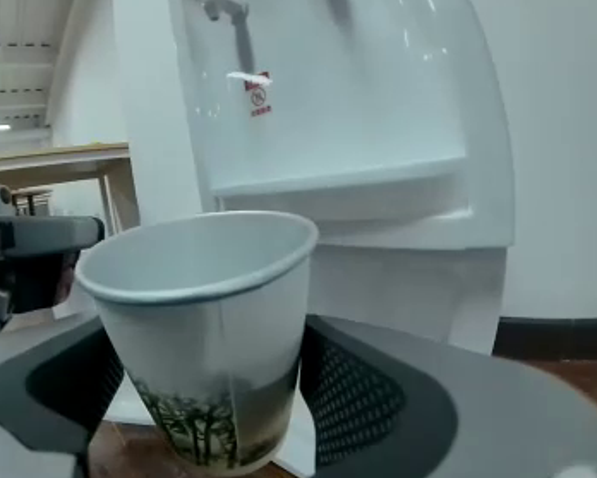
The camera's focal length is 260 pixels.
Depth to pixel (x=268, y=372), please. Maybe 7.0 cm.
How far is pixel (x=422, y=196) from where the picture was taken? The camera is 17.2 cm from pixel (x=422, y=196).
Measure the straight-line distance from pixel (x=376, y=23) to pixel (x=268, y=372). Roughly 23.9 cm in a straight line.
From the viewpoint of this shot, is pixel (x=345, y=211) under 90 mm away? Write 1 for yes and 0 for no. 0
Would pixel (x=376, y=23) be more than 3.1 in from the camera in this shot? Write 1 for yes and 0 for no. 1
